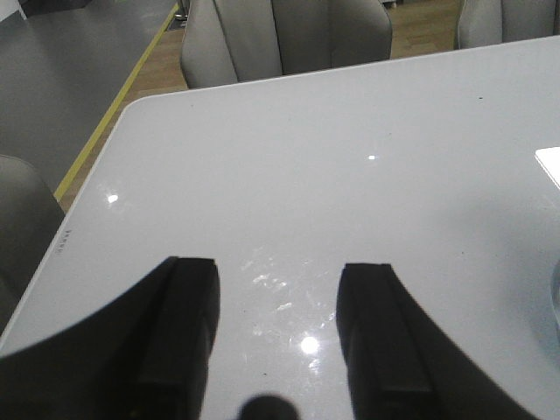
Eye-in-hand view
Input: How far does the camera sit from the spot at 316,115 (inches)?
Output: 28.0 inches.
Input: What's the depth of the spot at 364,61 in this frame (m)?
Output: 1.014 metres.
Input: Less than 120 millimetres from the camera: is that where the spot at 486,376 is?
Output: Yes.
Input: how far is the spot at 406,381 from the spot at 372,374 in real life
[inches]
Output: 0.3 inches.
